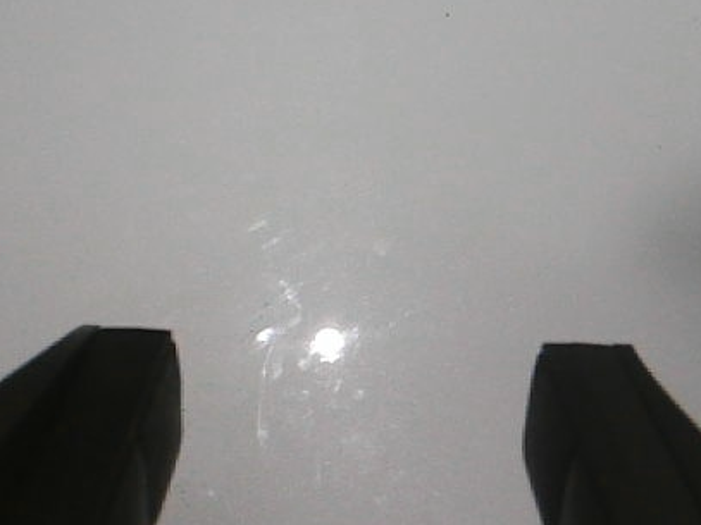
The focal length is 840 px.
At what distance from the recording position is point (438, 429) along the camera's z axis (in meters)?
0.420

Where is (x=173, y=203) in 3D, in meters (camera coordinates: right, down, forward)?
(-0.109, -0.036, 0.521)

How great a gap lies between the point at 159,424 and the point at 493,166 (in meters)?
0.420

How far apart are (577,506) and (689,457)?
0.013 metres

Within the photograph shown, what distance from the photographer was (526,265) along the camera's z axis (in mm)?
462

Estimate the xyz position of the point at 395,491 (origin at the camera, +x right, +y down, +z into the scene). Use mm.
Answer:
(21, 107, 406)

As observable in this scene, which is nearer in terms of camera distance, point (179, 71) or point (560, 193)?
point (560, 193)

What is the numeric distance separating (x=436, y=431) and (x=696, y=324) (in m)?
0.143

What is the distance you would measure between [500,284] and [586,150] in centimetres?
10.8

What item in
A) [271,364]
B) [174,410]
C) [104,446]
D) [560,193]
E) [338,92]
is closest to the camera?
[104,446]

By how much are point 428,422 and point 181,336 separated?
0.471 ft

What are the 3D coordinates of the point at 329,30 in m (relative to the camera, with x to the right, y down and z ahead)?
(-0.015, -0.165, 0.590)

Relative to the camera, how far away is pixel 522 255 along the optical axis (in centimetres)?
46.7

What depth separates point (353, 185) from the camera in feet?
1.674

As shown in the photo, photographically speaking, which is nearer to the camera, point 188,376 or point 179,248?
point 188,376

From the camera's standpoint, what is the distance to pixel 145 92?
57.9 centimetres

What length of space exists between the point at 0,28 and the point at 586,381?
2.096 ft

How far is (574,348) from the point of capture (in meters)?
0.112

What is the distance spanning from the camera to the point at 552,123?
51.6 cm

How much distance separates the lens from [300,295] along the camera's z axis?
18.58 inches

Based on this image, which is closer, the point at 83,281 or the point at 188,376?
the point at 188,376

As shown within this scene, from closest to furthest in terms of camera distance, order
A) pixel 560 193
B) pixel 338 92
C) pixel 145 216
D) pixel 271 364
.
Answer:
pixel 271 364
pixel 560 193
pixel 145 216
pixel 338 92

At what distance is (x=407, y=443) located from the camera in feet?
1.372
